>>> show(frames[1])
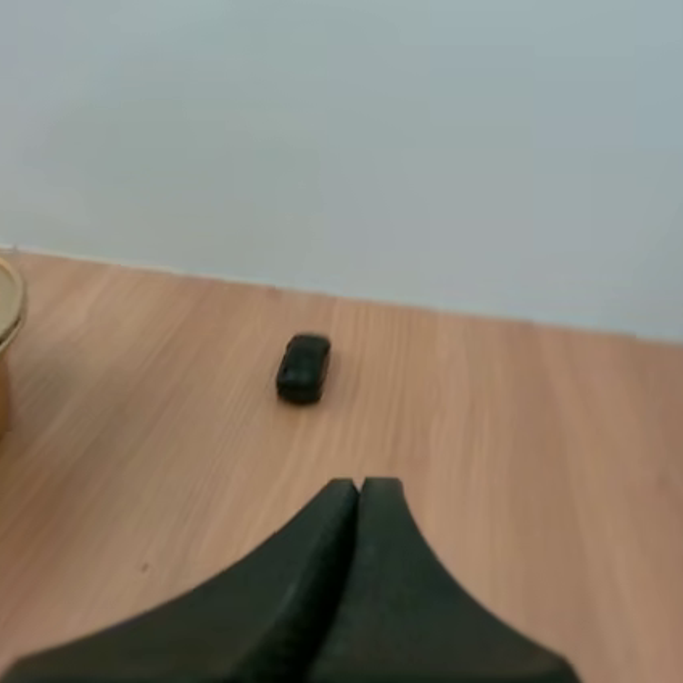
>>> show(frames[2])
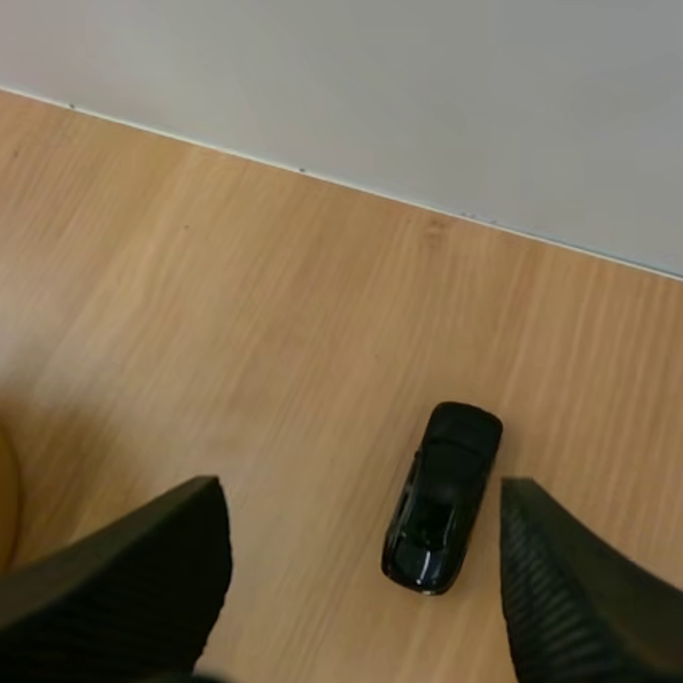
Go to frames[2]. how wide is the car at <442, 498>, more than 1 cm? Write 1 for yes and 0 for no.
1
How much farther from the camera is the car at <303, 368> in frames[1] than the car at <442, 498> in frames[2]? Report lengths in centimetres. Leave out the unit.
16.9
